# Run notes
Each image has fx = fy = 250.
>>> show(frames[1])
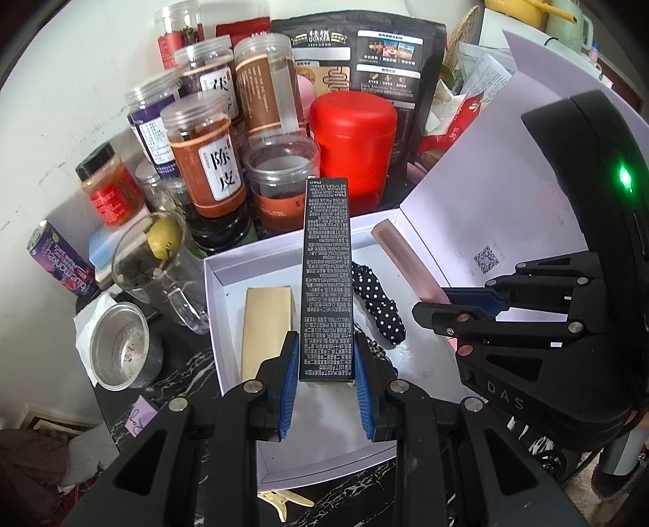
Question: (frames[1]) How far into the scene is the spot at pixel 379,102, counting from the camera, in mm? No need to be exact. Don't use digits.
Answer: two hundred twenty-nine millimetres

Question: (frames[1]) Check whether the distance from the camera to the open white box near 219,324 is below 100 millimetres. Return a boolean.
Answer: false

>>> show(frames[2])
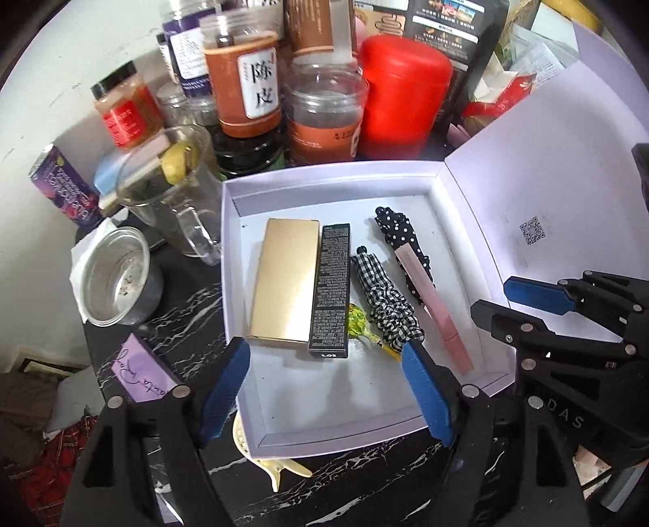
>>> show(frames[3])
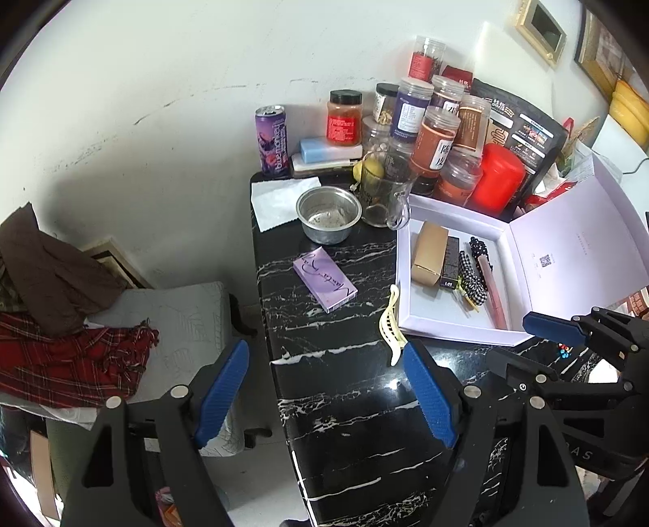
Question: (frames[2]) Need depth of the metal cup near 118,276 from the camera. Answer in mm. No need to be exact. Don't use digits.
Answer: two hundred six millimetres

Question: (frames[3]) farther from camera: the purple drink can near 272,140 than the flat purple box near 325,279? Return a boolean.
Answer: true

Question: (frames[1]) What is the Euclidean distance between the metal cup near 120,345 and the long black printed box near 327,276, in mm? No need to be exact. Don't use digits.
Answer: two hundred eighty-three millimetres

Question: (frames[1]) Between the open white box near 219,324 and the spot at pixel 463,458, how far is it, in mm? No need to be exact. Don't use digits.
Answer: two hundred nineteen millimetres

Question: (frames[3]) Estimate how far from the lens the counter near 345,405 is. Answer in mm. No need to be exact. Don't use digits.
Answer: two hundred seventy millimetres

